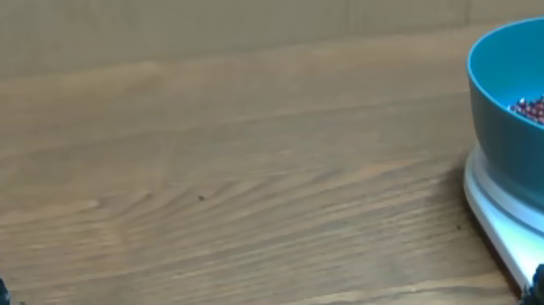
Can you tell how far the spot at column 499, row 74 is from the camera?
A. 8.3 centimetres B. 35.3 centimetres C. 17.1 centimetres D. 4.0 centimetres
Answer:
B.
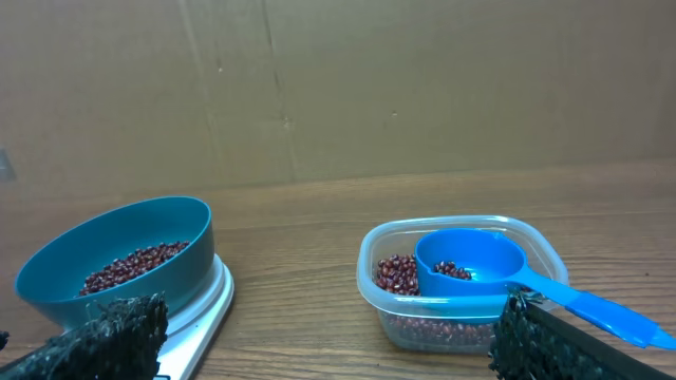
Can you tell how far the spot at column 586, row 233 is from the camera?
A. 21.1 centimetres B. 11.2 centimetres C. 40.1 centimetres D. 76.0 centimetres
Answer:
C.
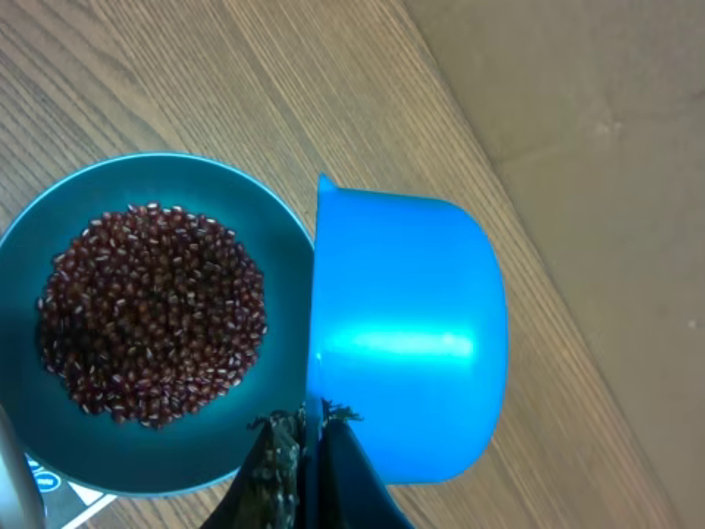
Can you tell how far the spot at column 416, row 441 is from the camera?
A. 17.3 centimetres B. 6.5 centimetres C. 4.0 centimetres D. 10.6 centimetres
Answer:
D.
